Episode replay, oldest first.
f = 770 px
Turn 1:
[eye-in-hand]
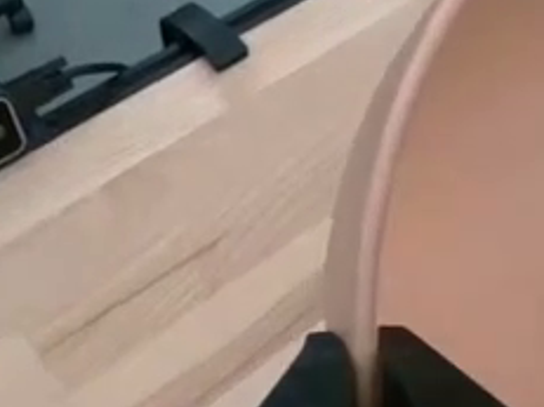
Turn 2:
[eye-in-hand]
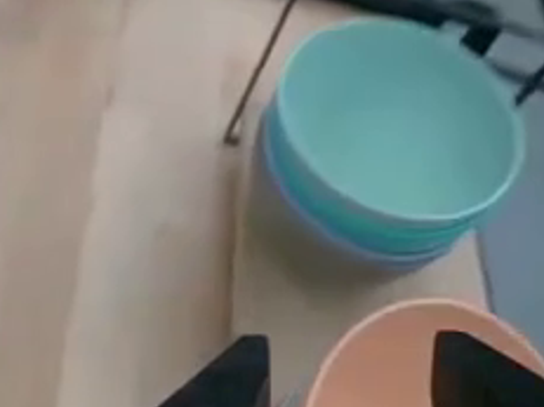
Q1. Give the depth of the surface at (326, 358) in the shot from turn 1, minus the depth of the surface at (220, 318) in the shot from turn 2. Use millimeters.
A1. -439 mm

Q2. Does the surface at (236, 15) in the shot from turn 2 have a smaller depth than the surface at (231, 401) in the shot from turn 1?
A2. no

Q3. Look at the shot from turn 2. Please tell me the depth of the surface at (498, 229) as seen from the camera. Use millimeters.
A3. 1928 mm

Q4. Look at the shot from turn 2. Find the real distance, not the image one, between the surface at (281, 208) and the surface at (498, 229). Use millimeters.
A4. 1573 mm

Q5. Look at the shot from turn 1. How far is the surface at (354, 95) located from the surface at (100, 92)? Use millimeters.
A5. 156 mm

